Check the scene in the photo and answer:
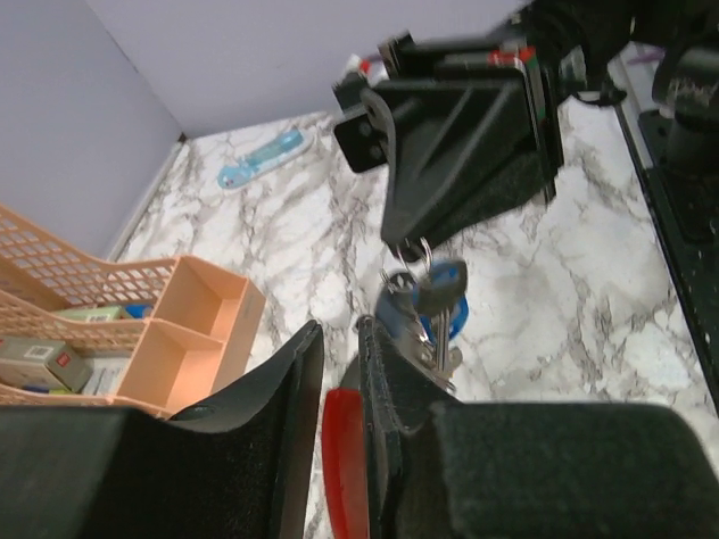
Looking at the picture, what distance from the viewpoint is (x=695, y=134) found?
40.6cm

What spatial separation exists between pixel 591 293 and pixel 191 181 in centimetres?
62.9

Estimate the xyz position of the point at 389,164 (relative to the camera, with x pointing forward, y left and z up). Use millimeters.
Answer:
(197, -13, 46)

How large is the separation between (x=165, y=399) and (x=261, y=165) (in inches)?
15.65

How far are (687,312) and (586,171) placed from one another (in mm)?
196

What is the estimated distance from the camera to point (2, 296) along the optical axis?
0.444 m

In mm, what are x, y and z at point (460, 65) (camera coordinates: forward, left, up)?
(195, -44, 89)

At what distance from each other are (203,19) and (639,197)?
2.207ft

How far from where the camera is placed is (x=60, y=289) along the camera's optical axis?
583mm

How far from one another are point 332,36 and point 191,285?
0.454 metres

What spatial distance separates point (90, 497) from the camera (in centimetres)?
3.0

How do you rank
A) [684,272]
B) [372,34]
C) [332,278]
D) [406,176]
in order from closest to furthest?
[406,176] < [684,272] < [332,278] < [372,34]

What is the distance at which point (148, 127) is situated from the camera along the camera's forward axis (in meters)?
0.808

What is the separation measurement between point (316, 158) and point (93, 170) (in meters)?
0.350

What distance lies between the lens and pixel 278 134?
0.756 m

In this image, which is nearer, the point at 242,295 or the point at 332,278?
the point at 242,295

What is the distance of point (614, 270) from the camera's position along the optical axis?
0.414 metres

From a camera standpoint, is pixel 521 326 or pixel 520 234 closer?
pixel 521 326

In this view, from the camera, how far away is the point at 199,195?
718 millimetres

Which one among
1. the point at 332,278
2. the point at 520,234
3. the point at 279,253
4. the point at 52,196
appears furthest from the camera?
the point at 52,196

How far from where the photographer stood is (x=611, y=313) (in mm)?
390

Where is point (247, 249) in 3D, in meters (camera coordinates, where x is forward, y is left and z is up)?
(0.597, 0.150, 0.027)
